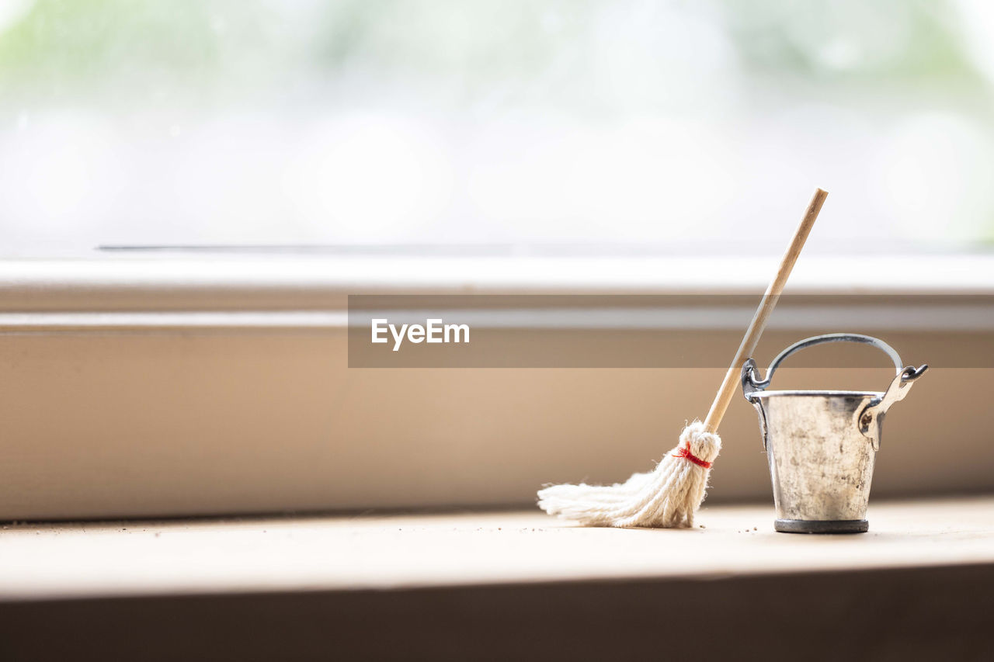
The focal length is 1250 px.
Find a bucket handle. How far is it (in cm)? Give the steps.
Location: (873, 407)
Opposite edges: (744, 365), (908, 386)
Apparent span = sqrt((908 - 744)**2 + (386 - 365)**2) = 165 px
True span ~ 3.3 cm
Distance = focal length * true span / apparent span = 1250 * 3.3 / 165 = 25.0 cm
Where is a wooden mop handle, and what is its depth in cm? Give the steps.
Location: (763, 314)
Opposite edges: (708, 429), (823, 191)
Apparent span = sqrt((823 - 708)**2 + (429 - 191)**2) = 264 px
True span ~ 5.6 cm
Distance = focal length * true span / apparent span = 1250 * 5.6 / 264 = 26.5 cm
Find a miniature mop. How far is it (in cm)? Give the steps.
Location: (694, 445)
Opposite edges: (613, 526), (825, 192)
Apparent span = sqrt((825 - 613)**2 + (526 - 192)**2) = 396 px
True span ~ 8.3 cm
Distance = focal length * true span / apparent span = 1250 * 8.3 / 396 = 26.2 cm
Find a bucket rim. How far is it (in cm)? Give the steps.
Location: (816, 393)
Opposite edges: (749, 393), (883, 393)
Apparent span = 883 - 749 = 134 px
True span ~ 2.6 cm
Distance = focal length * true span / apparent span = 1250 * 2.6 / 134 = 24.3 cm
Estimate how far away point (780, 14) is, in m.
0.359
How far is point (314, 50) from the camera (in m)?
0.339
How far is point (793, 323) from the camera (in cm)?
32.3
